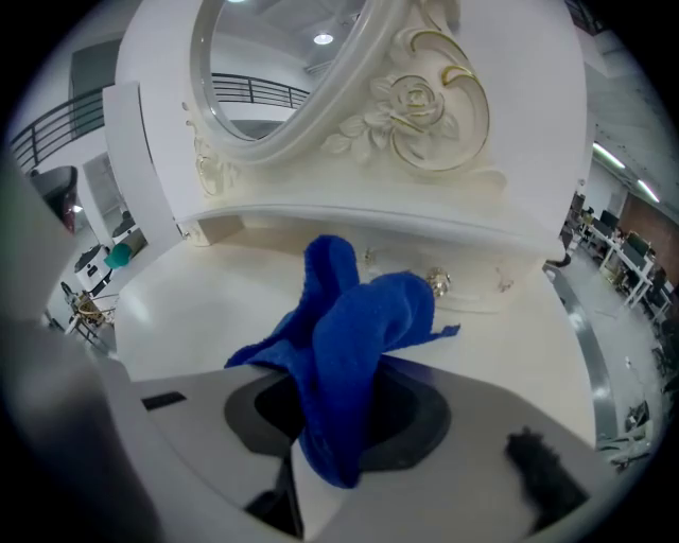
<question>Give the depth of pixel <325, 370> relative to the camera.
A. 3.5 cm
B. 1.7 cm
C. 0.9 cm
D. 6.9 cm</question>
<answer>D. 6.9 cm</answer>
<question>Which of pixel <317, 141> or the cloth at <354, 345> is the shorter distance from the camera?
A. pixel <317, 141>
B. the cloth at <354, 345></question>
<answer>B. the cloth at <354, 345></answer>
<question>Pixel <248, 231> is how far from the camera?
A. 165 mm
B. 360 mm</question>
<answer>B. 360 mm</answer>
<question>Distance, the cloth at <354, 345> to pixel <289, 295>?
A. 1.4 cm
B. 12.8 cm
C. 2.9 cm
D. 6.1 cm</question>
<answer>B. 12.8 cm</answer>
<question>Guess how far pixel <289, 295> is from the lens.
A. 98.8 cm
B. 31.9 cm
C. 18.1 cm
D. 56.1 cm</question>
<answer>C. 18.1 cm</answer>
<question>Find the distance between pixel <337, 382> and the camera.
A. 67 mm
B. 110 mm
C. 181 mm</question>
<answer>A. 67 mm</answer>
